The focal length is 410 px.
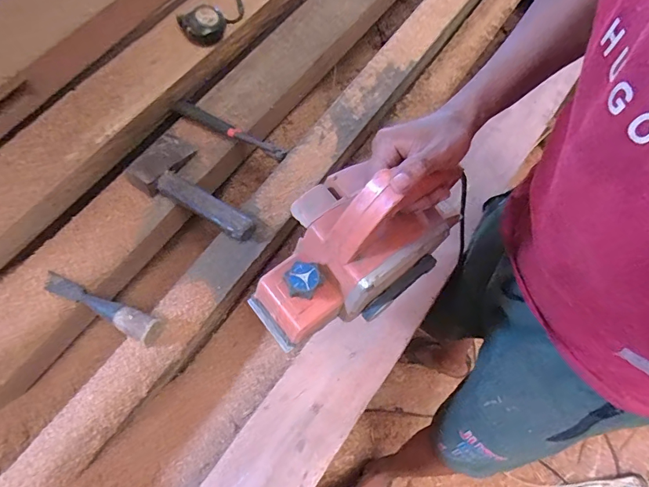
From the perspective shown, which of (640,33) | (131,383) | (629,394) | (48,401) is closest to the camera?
(640,33)

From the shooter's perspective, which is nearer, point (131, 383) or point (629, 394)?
point (629, 394)

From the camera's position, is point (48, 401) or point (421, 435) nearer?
point (48, 401)

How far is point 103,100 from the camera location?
25.68 inches

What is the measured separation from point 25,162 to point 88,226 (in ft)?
0.411

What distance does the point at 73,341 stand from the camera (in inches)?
25.75

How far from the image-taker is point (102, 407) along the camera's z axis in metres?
0.518

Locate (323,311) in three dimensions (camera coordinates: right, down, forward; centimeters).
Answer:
(-0.2, 6.9, 40.9)

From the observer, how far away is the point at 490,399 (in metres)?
0.617

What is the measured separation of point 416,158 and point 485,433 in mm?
494

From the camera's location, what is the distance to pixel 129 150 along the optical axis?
0.702 metres

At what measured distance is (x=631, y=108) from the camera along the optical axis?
23.7cm

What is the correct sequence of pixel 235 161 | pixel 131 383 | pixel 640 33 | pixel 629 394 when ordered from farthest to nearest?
pixel 235 161, pixel 131 383, pixel 629 394, pixel 640 33

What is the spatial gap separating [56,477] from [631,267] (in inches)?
25.16

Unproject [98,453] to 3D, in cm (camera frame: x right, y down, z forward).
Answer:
(-30.7, 28.5, 53.0)

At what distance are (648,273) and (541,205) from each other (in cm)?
12.9

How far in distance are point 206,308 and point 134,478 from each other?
25.9 centimetres

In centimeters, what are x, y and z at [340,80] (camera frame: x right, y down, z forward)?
(4.1, -43.9, 113.1)

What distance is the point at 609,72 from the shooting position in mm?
256

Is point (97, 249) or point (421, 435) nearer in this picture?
point (97, 249)

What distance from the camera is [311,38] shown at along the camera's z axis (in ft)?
2.840

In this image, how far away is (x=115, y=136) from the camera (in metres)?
0.645

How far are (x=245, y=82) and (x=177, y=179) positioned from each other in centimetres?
25.3
